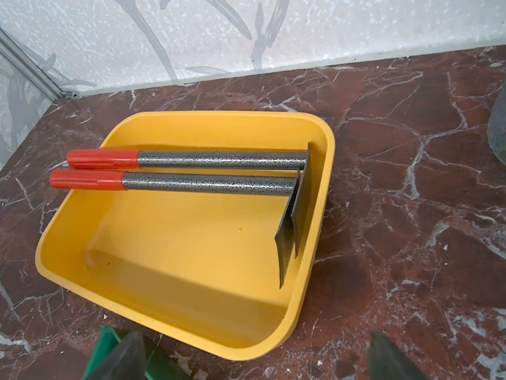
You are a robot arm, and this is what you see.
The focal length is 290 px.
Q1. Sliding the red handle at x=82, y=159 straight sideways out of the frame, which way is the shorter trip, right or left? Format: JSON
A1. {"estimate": "left"}

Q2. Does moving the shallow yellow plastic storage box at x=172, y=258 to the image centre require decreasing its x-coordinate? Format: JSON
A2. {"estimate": "no"}

